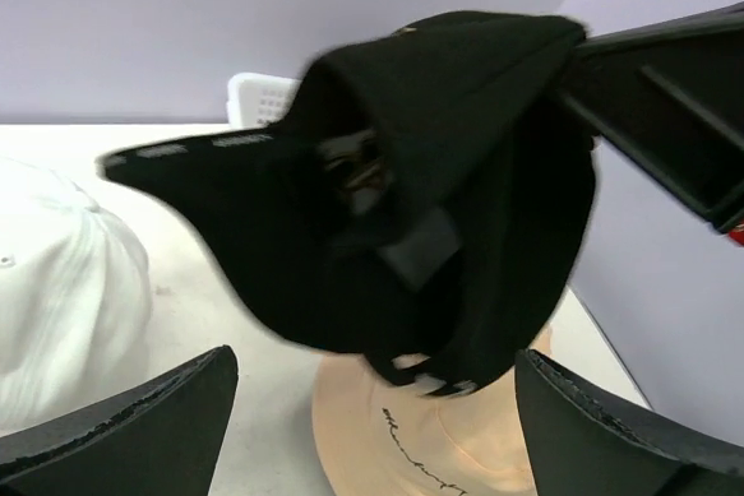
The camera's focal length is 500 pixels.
If a card slides sideways across the lens and the tan hat seen at <429, 472> is still visible after the white cap seen at <69, 281> is hidden, which side did the card come from, right or left?
Left.
A person stands opposite the camera, facing it. Is 'reach right from the tan hat seen at <429, 472>' the right advice for getting the white cap seen at <69, 281>?
Yes.
Would it be incorrect to say the black cap marked SPORT seen at <406, 216> sits farther from the lens than the white cap seen at <69, 281>?
Yes.
